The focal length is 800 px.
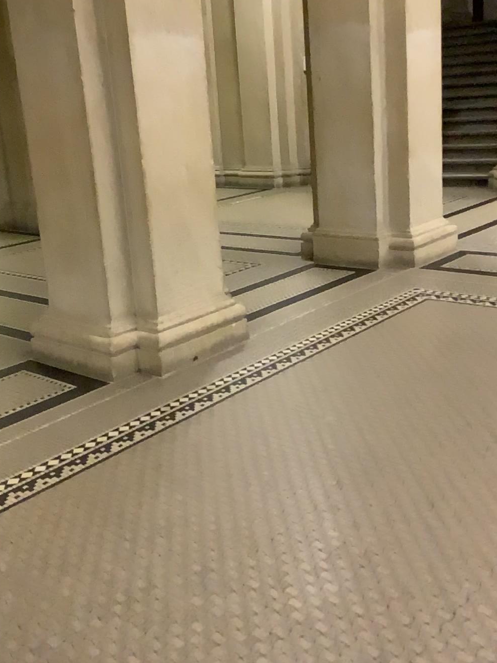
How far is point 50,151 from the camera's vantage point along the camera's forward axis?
414 cm

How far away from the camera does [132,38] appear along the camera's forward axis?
383cm

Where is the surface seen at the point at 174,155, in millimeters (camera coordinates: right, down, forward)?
(-392, -928, 4132)

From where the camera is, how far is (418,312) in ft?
16.0

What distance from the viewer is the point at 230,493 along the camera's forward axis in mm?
2954

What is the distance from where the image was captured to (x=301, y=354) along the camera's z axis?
4.36m

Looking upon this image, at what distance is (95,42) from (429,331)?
239cm

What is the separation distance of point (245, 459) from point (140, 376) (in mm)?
1171

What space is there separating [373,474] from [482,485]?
388 mm

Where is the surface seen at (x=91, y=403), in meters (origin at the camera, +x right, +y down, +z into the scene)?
(-0.76, 0.34, 3.88)

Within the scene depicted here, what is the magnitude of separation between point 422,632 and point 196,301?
2558 millimetres

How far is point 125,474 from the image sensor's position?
3158mm

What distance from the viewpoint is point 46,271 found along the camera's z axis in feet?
14.3

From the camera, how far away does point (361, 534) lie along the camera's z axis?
2.63 metres

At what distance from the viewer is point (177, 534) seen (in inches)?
107

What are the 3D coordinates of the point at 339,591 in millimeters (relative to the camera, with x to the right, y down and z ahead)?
(261, 742, 2358)
